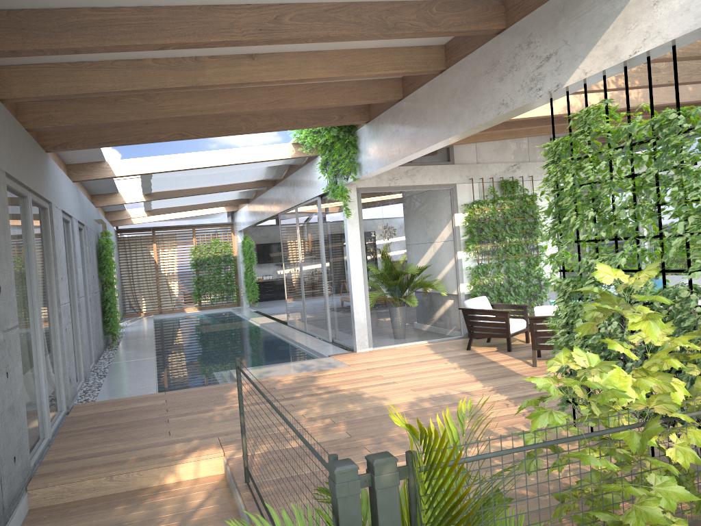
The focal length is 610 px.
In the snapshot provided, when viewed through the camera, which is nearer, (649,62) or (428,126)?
(649,62)

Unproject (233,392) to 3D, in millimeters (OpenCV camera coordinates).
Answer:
(-1447, 1598, 7481)

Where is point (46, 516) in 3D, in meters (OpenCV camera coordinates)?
(-2.26, 1.88, 4.52)

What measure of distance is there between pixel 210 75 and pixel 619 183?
361 cm

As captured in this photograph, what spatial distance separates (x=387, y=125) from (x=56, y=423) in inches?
205

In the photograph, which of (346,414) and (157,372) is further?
(157,372)

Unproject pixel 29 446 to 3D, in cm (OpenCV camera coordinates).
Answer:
(-260, 148, 491)

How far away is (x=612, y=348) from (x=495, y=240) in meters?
8.36

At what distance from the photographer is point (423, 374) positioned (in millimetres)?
7693

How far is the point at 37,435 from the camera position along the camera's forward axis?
18.5 ft

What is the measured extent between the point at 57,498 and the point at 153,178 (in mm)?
8641

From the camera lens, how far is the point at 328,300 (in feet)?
37.6

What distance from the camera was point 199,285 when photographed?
22047mm

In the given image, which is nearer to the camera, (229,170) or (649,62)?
(649,62)

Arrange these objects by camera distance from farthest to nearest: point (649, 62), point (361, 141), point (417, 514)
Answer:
point (361, 141) → point (649, 62) → point (417, 514)

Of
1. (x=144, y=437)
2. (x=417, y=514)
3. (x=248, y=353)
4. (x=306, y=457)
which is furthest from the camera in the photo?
(x=248, y=353)

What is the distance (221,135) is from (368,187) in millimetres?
2833

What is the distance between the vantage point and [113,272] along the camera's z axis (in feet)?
44.0

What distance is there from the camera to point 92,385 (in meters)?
8.78

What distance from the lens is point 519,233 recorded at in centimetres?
1058

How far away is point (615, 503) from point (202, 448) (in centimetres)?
382

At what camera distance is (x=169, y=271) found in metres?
22.4

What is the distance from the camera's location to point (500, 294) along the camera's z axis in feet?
34.4
